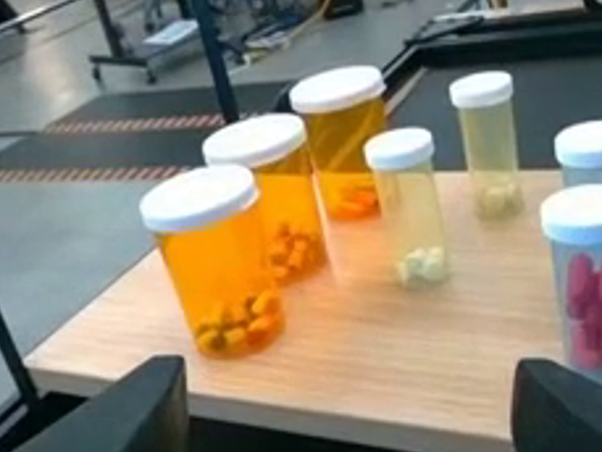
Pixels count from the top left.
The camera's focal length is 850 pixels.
Input: How far is the surface at (x=103, y=416) from me, looking through this camera? [m]
Output: roughly 0.085 metres
Input: Find the distance between the surface at (x=277, y=151) and the surface at (x=414, y=434). [m]
Output: roughly 0.167 metres
Input: Can you tell how far the surface at (x=414, y=434) is from the camera? [m]
Output: roughly 0.346 metres
Input: What distance separates the surface at (x=195, y=224) from the surface at (x=103, y=416)? [m]
Output: roughly 0.305 metres
